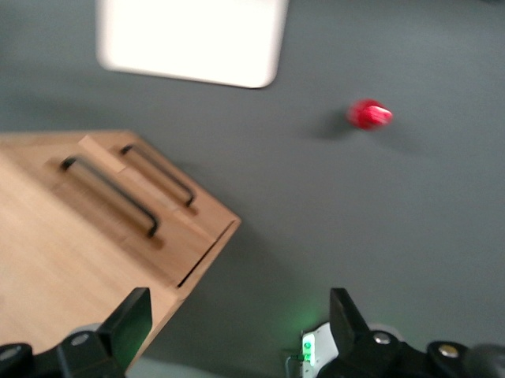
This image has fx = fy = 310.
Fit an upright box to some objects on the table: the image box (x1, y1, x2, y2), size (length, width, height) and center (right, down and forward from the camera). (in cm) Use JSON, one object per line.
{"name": "red ball", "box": [347, 98, 393, 131], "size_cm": [5.4, 5.3, 11.7], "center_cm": [20.8, -13.5, 55.2]}

